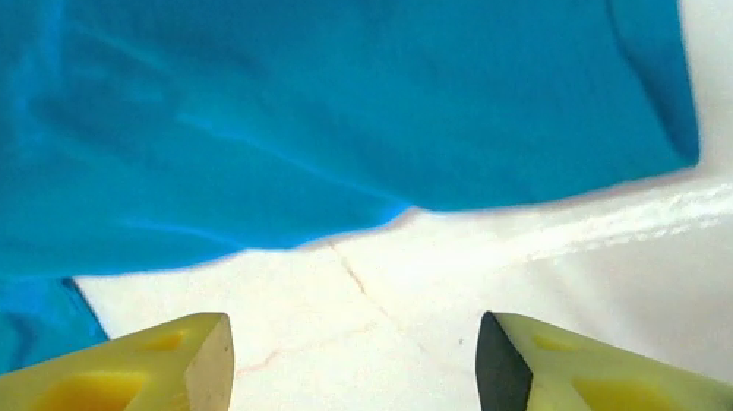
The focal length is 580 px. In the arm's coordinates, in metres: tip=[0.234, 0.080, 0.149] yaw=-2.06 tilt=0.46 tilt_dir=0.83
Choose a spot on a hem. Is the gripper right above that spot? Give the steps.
Hem: pixel (656, 5)
Spot straight below the gripper: (520, 113)
Error right in the image ≈ 0.037 m
Error up in the image ≈ 0.040 m
Image right, in the arm's axes = (cos(yaw), sin(yaw)) = (cos(-2.06), sin(-2.06)) = (-0.470, -0.883)
Image up, in the arm's axes = (-sin(yaw), cos(yaw)) = (0.883, -0.470)
Move = error right × image right + error up × image up = 0.037 × (-0.470, -0.883) + 0.040 × (0.883, -0.470) = (0.018, -0.051) m
New position = tip + move = (0.234, 0.080) + (0.018, -0.051) = (0.252, 0.029) m
Distance to move = √(0.018² + (-0.051)²) = 0.054 m
Lined up (within 0.02 m)? 0.054 ≥ 0.02, so no
